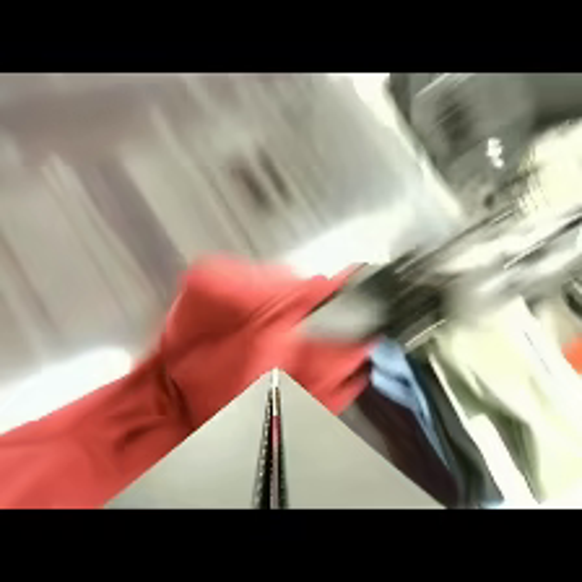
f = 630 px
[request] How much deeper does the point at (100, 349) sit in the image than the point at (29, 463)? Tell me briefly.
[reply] About 9.2 centimeters further away.
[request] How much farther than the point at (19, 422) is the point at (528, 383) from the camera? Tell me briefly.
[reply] Estimated 28.6 centimeters.
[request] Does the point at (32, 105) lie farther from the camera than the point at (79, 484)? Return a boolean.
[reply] true
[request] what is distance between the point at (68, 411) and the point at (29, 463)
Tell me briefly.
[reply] About 6.1 centimeters.
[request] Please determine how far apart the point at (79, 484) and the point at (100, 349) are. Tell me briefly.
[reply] I get 13.8 centimeters.
